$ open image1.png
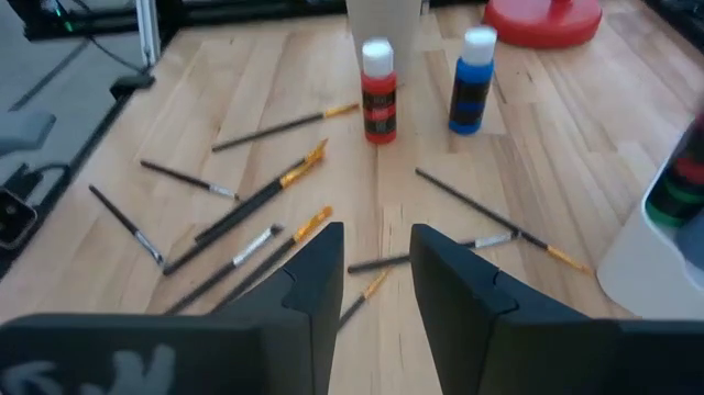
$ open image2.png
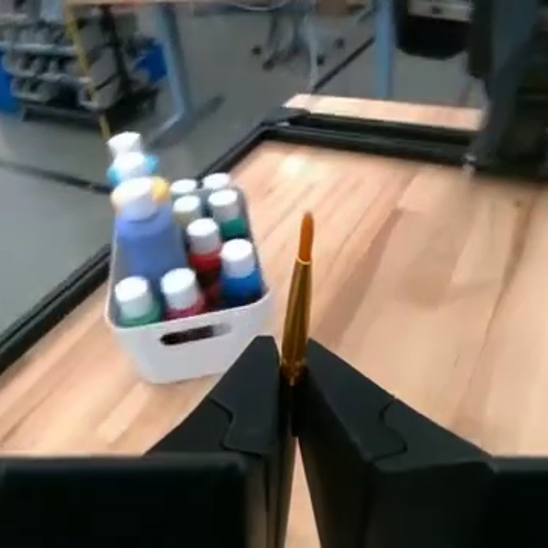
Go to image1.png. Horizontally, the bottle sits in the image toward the right.
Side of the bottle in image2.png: left.
